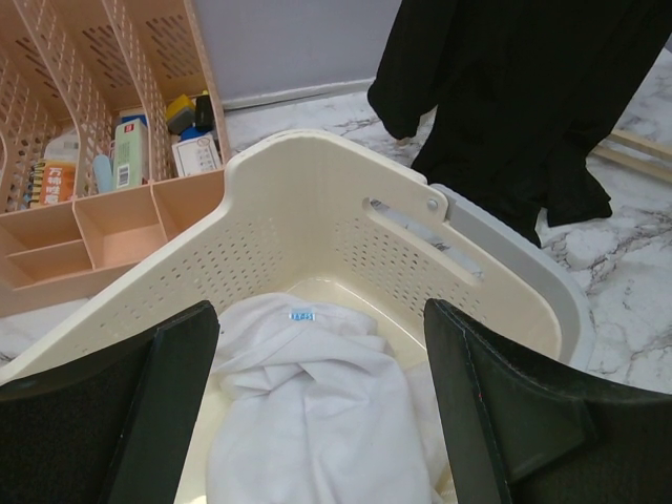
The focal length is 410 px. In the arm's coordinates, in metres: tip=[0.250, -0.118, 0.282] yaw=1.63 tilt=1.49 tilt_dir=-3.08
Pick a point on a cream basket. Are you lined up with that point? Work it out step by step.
Cream basket: at (297, 228)
Where the gripper would land if lowered vertically: (334, 437)
Error right in the picture ≈ -0.034 m
Error up in the picture ≈ 0.179 m
Picture right, in the arm's axes = (cos(yaw), sin(yaw)) = (cos(1.63), sin(1.63)) = (-0.059, 0.998)
Picture up, in the arm's axes = (-sin(yaw), cos(yaw)) = (-0.998, -0.059)
Move = error right * picture right + error up * picture up = -0.034 * (-0.059, 0.998) + 0.179 * (-0.998, -0.059) = (-0.177, -0.044) m
Goal = tip + move = (0.250, -0.118) + (-0.177, -0.044) = (0.073, -0.162) m
Length of the move = sqrt((-0.177)^2 + (-0.044)^2) = 0.182 m
Lined up (within 0.02 m)? 0.182 >= 0.02, so no
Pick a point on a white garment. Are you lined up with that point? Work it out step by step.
White garment: at (318, 429)
Where the gripper would land if lowered vertically: (334, 437)
Error right in the picture ≈ -0.013 m
Error up in the picture ≈ 0.007 m
Picture right, in the arm's axes = (cos(yaw), sin(yaw)) = (cos(1.63), sin(1.63)) = (-0.059, 0.998)
Picture up, in the arm's axes = (-sin(yaw), cos(yaw)) = (-0.998, -0.059)
Move = error right * picture right + error up * picture up = -0.013 * (-0.059, 0.998) + 0.007 * (-0.998, -0.059) = (-0.006, -0.013) m
Goal = tip + move = (0.250, -0.118) + (-0.006, -0.013) = (0.244, -0.131) m
Length of the move = sqrt((-0.006)^2 + (-0.013)^2) = 0.014 m
Lined up (within 0.02 m)? 0.014 < 0.02, so yes
